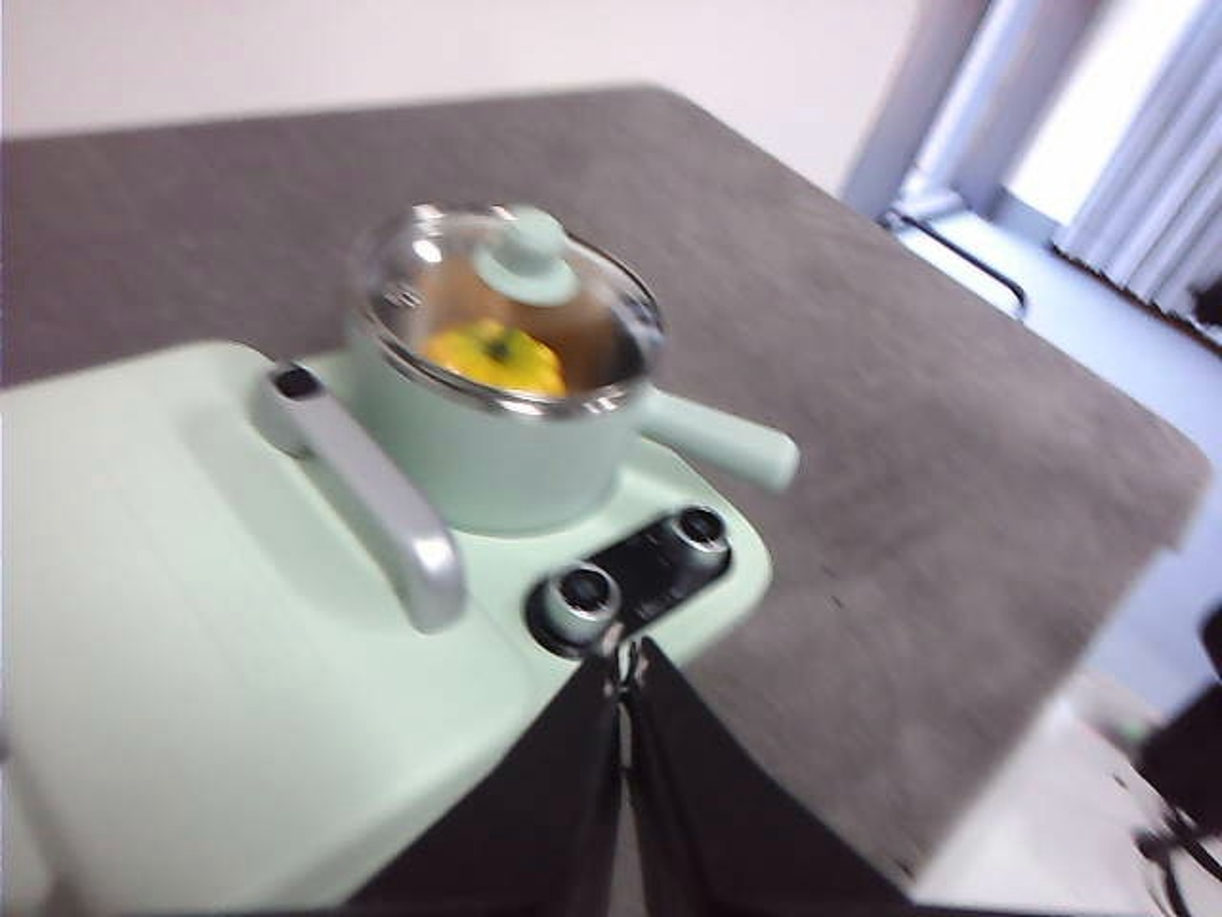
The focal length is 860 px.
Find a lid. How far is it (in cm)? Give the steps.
Location: (447, 291)
Opposite edges: (360, 306), (658, 312)
Size in the image = sqrt((658 - 360)**2 + (312 - 306)**2) = 298 px
Physical size ~ 15.4 cm
Distance = focal length * physical size / size in the image = 860 * 15.4 / 298 = 44.4 cm
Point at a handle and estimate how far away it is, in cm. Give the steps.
Location: (302, 421)
Opposite edges: (270, 373), (461, 614)
Size in the image = sqrt((461 - 270)**2 + (614 - 373)**2) = 308 px
Physical size ~ 13.4 cm
Distance = focal length * physical size / size in the image = 860 * 13.4 / 308 = 37.4 cm
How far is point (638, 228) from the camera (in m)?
0.845
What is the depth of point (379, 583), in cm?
35.8
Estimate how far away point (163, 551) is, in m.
0.343
